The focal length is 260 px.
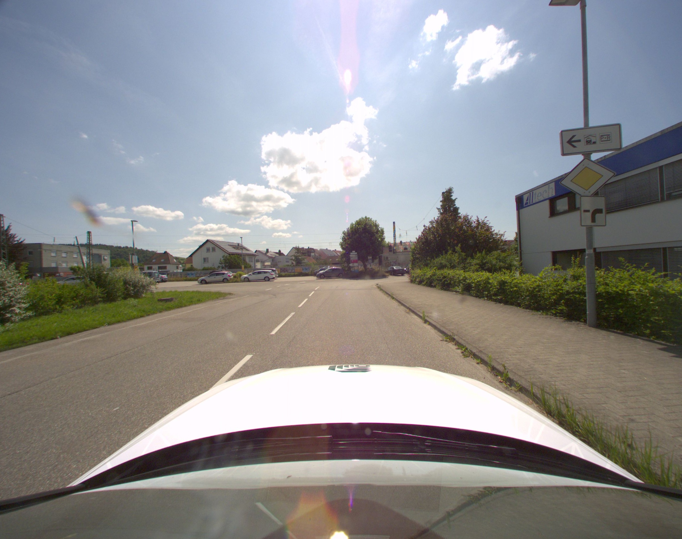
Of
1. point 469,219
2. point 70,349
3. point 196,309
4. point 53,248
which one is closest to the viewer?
point 70,349

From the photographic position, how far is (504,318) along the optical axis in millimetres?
6178

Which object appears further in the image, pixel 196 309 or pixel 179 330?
pixel 196 309

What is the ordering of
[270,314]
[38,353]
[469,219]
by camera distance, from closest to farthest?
[38,353], [270,314], [469,219]

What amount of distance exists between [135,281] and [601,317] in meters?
23.6

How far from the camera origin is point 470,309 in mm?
7631

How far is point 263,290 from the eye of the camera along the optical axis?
843 inches

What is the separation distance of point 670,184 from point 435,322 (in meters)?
10.4

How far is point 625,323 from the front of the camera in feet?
15.8

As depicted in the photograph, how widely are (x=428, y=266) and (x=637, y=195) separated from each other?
10133mm

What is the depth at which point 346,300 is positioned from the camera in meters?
12.1

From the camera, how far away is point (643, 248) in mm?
11405

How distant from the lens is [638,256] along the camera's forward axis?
1007 centimetres

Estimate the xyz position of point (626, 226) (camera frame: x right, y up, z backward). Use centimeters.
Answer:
(1134, 164, -1032)

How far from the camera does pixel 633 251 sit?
33.5ft

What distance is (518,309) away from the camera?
23.4 feet

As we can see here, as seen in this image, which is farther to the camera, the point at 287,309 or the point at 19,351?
the point at 287,309

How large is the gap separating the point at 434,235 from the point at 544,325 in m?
14.4

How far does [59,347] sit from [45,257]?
3634 inches

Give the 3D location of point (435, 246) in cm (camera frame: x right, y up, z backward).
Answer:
(671, 154, -1913)

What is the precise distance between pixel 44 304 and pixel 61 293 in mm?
1197

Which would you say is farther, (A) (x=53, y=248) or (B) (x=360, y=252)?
(A) (x=53, y=248)

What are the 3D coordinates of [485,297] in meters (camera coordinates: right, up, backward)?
(5.08, -1.05, -9.27)
